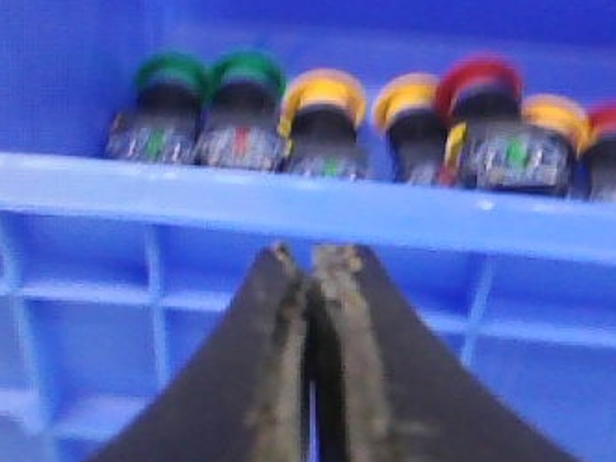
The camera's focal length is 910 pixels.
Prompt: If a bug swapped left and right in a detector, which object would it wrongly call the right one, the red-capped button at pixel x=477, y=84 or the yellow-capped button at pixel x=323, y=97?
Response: The yellow-capped button

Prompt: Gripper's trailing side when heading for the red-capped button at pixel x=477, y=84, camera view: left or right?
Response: Left

